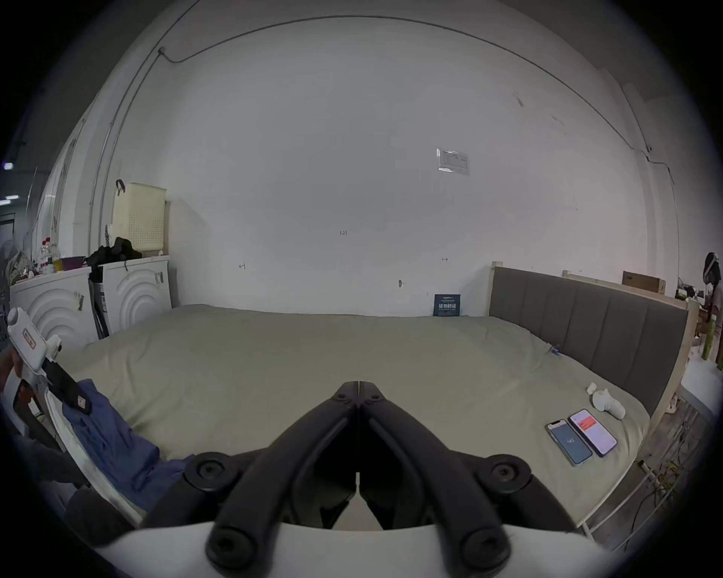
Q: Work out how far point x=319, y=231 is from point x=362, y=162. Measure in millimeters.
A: Roughly 486 millimeters in a straight line.
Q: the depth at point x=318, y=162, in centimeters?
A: Maybe 112.1 centimeters.
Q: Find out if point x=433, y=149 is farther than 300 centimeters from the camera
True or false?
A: False.
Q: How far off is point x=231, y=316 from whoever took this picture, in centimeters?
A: It's about 104.8 centimeters away.
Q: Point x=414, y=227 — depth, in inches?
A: That's 47.2 inches.
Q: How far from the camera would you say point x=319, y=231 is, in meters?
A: Close to 1.195 meters.
